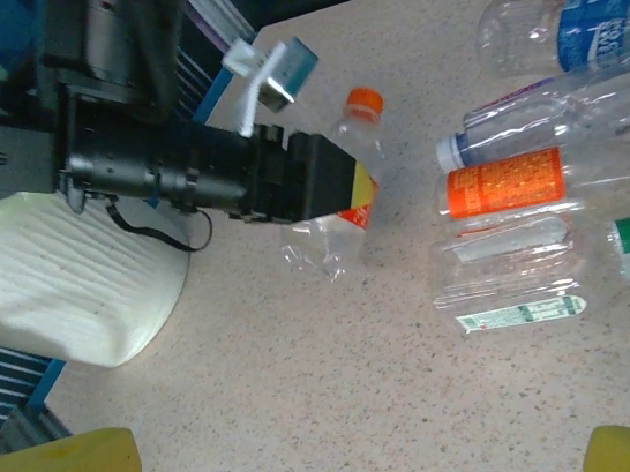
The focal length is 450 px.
What's the biggest dimension of the orange label at (527, 179)? Tell me briefly. -> From one end to the other, the orange label at (527, 179) is roughly 0.073 m.
In this picture, how far from the camera is the orange label at (527, 179)? Tell me briefly. -> The distance between the lens and the orange label at (527, 179) is 0.294 m.
